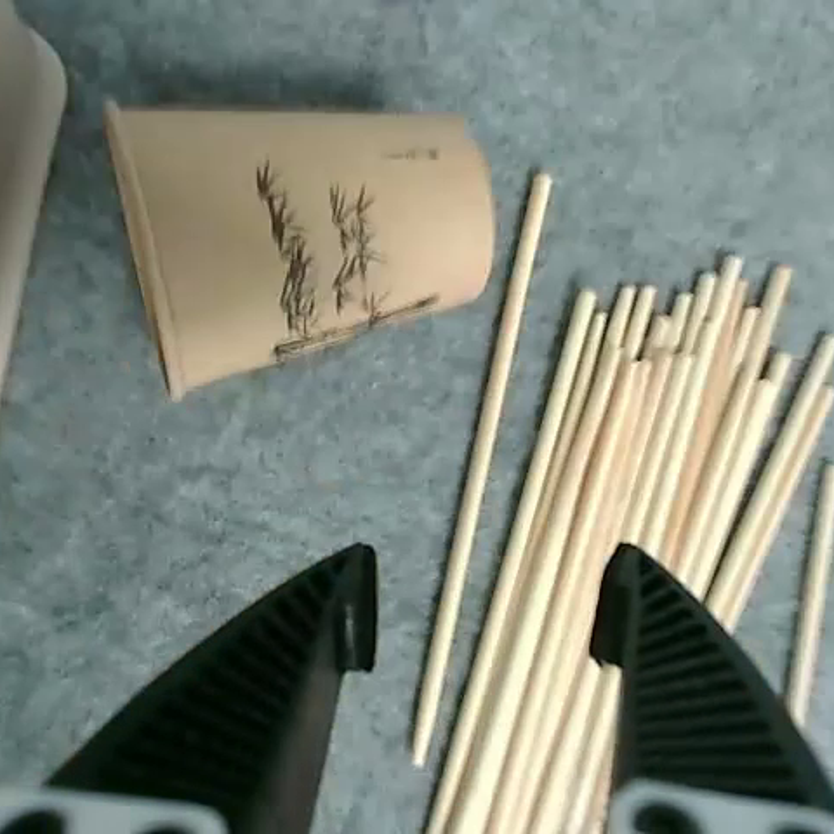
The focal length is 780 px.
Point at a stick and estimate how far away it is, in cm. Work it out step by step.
Pixel: (541, 186)
Endpoints: (416, 758), (542, 174)
Size in the image = √((542 - 416)² + (758 - 174)²) = 597 px
Physical size ≈ 18.7 cm
Distance = focal length × physical size / size in the image = 780 × 18.7 / 597 = 24.4 cm
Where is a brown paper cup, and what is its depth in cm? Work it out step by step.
Pixel: (291, 233)
Endpoints: (134, 253), (487, 175)
Size in the image = √((487 - 134)² + (253 - 175)²) = 362 px
Physical size ≈ 8.8 cm
Distance = focal length × physical size / size in the image = 780 × 8.8 / 362 = 19.0 cm
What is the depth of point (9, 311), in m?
0.218
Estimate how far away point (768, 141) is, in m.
0.276
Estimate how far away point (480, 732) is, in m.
0.240
